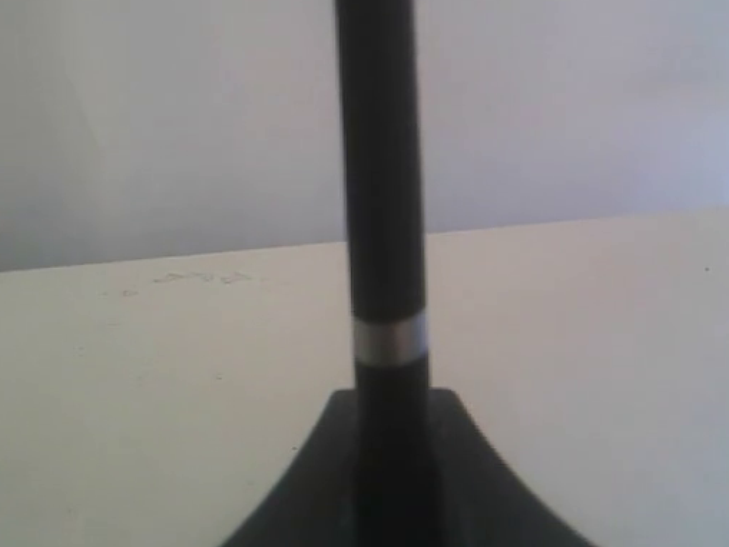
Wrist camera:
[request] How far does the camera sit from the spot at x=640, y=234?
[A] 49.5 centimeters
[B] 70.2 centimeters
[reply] A
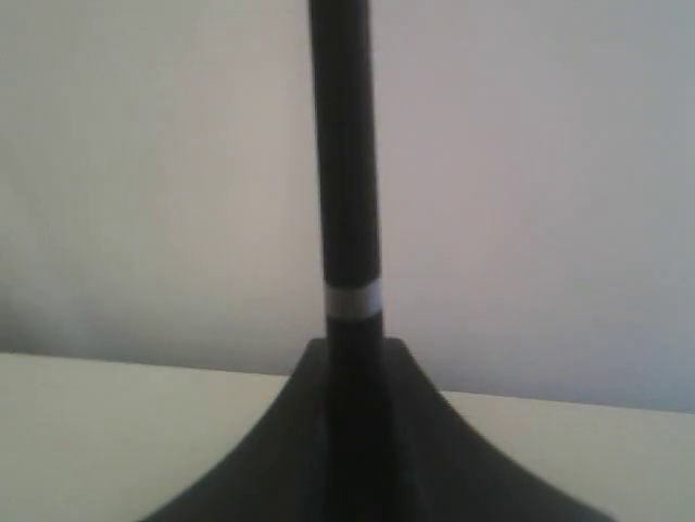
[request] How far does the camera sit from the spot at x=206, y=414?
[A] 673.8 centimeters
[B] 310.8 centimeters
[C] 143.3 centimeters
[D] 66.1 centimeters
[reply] D
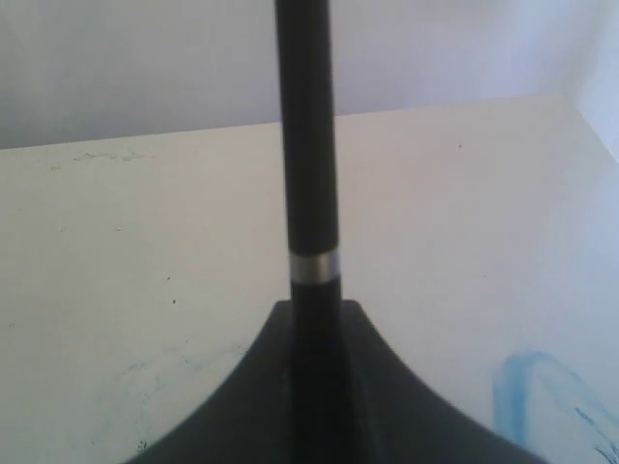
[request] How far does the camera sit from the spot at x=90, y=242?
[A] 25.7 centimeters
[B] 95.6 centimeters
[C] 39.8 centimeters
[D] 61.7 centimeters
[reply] C
